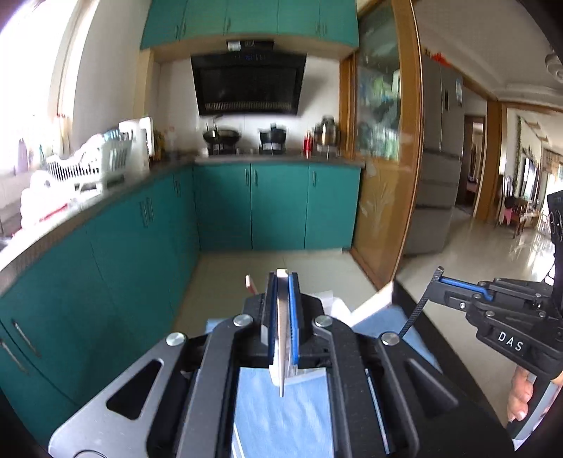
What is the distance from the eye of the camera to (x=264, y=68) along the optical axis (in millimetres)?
1398

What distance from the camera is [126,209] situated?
2.047 feet

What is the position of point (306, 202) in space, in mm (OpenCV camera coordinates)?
(189, -167, 1645)

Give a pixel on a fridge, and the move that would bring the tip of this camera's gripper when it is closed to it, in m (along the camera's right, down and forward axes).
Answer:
[436, 158], offset (1.320, -0.592, 1.307)

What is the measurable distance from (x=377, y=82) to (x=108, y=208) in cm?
175.7

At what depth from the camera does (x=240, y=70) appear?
4.580 feet

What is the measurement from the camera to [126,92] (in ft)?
3.557

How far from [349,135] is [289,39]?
40.56 inches

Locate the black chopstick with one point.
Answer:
(419,306)

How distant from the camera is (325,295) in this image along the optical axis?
387 mm

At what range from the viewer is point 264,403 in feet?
1.006

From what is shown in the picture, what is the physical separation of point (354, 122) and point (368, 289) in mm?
1402

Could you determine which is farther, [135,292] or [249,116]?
[249,116]

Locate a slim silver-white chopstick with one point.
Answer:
[282, 352]

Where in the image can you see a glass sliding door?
(380, 169)

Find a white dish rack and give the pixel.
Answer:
(91, 162)

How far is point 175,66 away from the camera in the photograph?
1.500m

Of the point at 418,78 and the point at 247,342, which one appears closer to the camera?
the point at 247,342

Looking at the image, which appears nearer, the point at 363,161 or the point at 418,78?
the point at 418,78

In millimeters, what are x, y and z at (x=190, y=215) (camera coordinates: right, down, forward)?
(-641, -57, 1424)

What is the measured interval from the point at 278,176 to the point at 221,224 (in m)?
0.566

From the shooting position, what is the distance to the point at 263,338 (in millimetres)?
75
